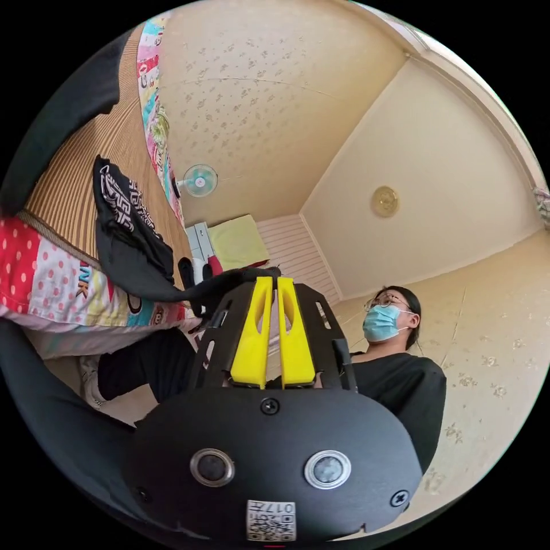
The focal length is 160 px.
**I'm trying to figure out how much farther back the spot at (294,262) is than the spot at (236,169). Any idea?**
1.57 m

**What's the depth to the spot at (219,157)?**
1.61 m

**which is deeper the spot at (370,158) or the spot at (279,253)**
The spot at (279,253)

**From where this photo was taken, how far away is the spot at (364,201)?**
2.14 m

**Judging from the image, how far is the spot at (370,158) from the spot at (251,161)?**
1.69 m

**Quick check: how far is the spot at (364,201) from the spot at (219,157)?**
2.17 m

**Where along the depth axis is the spot at (251,161), counting from the camera?**
1.86 m

**How far is the spot at (279,253) from the spot at (236,169)?**
1.90 m

